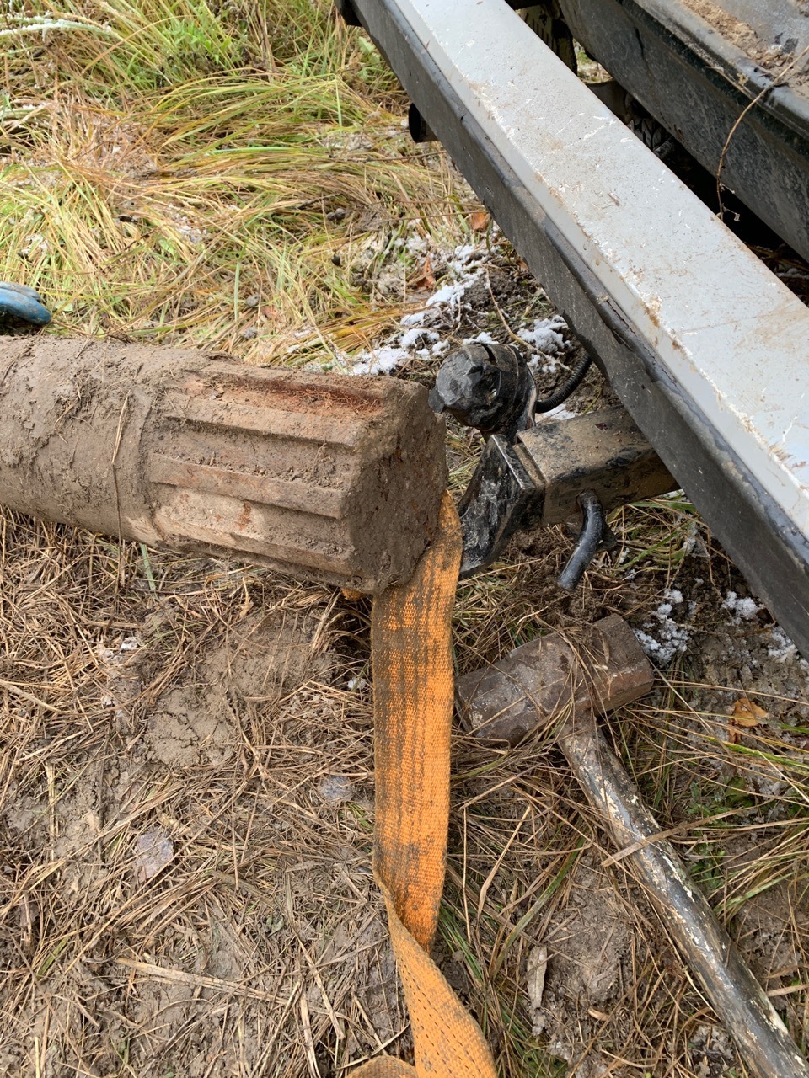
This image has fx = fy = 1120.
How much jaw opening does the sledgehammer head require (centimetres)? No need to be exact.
6 cm.

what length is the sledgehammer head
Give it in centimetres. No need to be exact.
15 cm.

